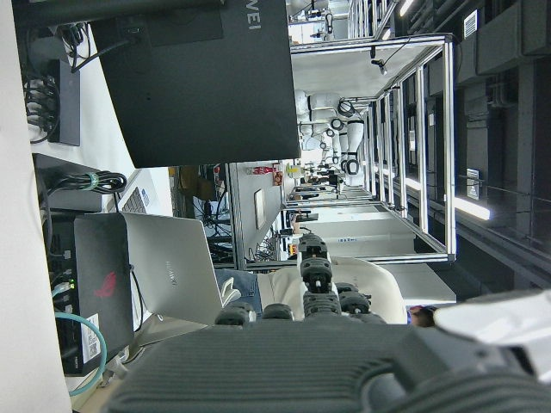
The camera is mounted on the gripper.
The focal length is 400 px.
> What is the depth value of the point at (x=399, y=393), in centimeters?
approx. 7.6 centimeters
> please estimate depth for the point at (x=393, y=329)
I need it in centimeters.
approx. 9.8 centimeters
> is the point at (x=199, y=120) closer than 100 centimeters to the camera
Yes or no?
yes
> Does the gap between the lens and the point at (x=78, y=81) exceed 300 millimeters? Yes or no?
yes
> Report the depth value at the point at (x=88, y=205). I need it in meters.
approx. 0.730 meters
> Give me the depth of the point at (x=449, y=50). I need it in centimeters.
approx. 199.1 centimeters
